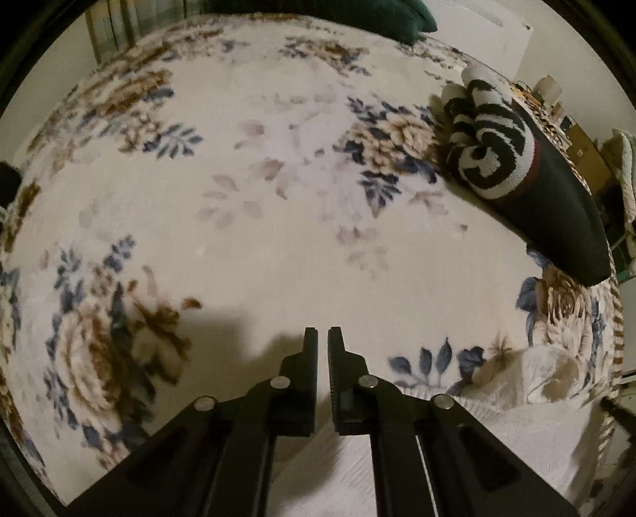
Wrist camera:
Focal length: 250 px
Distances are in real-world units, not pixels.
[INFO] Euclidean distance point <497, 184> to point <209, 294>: 10.3 in
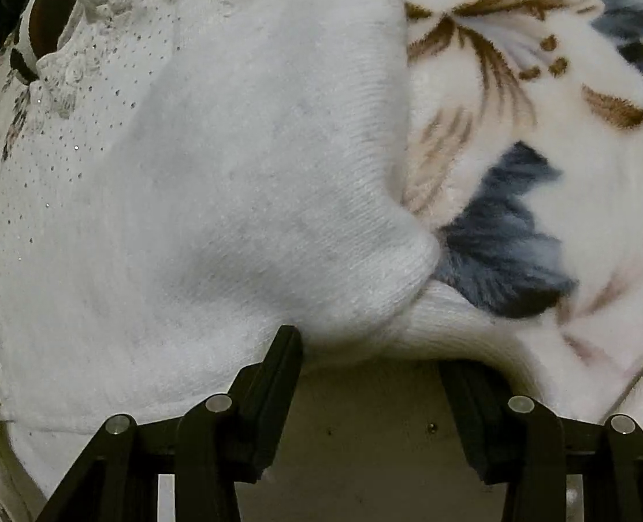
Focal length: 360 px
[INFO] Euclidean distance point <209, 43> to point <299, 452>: 7.6 in
